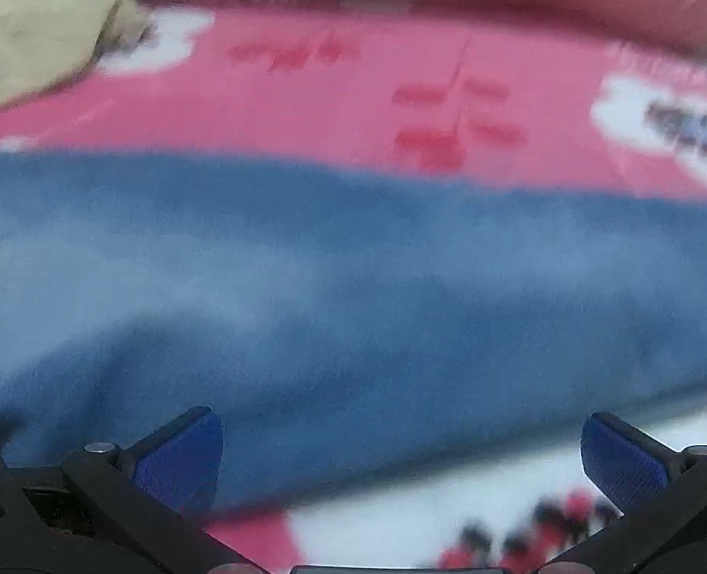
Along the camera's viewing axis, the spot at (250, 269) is 9.1 inches out.
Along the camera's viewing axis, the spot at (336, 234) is 10.0 inches out.
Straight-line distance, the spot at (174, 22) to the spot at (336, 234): 16.5 inches.
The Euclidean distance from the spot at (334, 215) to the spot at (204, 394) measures 4.7 inches.
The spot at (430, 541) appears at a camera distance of 6.2 inches.
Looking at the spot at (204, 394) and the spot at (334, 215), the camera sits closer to the spot at (204, 394).
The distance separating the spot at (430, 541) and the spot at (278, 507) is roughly 1.9 inches.
